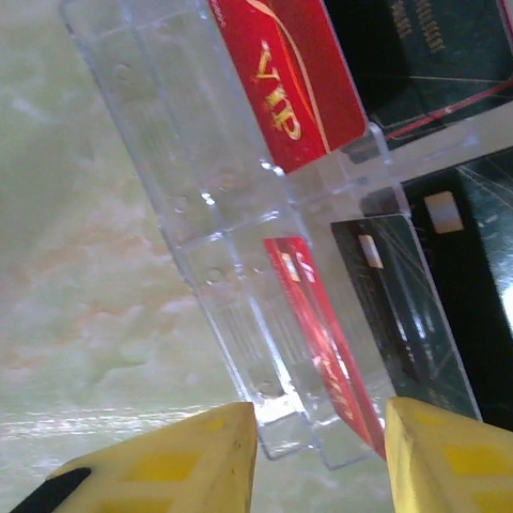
To push the thin credit card at [389, 275] off the farther of the photo's left and right edges, which side of it do I poke, left or right?
A) right
B) left
Answer: A
In a per-half count of items, which half's total, right or left, does the thin credit card at [389, 275] add to?
A) right
B) left
Answer: A
